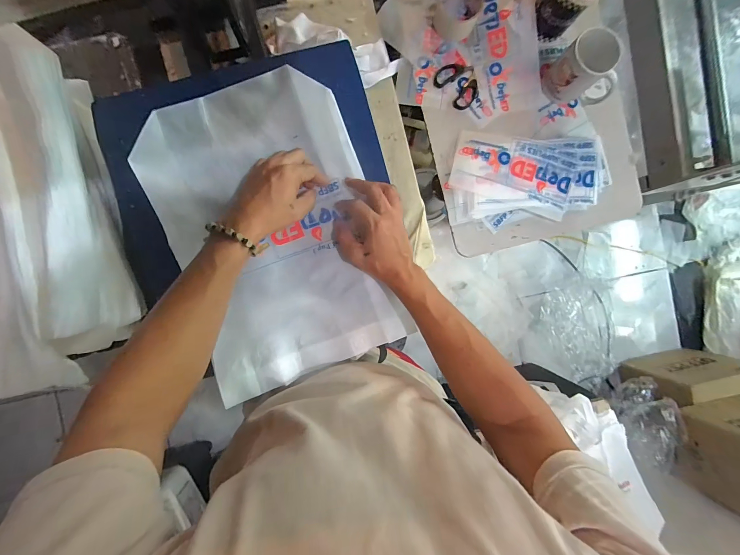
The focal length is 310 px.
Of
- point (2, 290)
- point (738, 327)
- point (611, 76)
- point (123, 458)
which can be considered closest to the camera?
point (123, 458)

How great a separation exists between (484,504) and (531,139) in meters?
0.599

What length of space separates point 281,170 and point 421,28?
447 millimetres

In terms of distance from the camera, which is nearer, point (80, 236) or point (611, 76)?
point (80, 236)

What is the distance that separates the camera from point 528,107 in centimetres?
59.9

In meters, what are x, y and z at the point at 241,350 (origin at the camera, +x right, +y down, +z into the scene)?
(-0.177, 0.101, 0.430)

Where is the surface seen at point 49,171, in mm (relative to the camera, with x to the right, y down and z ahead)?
(-399, -132, 387)

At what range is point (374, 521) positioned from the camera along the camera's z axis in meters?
0.199

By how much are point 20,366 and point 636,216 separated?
6.844 ft

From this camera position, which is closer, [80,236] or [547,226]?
[80,236]

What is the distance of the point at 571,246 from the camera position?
1352 millimetres

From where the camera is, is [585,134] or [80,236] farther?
[585,134]

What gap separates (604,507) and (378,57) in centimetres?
70.0

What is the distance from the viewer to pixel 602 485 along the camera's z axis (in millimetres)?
269

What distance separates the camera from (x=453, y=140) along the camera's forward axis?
1.939 feet

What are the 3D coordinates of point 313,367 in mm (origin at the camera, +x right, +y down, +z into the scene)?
(-83, 132, 456)

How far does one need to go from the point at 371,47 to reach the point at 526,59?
29.4 centimetres

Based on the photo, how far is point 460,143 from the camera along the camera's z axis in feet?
1.937

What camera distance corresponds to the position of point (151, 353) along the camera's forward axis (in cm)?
30.3

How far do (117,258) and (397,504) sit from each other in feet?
1.638

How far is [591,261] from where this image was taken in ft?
4.392

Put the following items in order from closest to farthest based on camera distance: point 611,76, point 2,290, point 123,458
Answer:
point 123,458, point 2,290, point 611,76

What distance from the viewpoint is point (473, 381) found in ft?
1.214
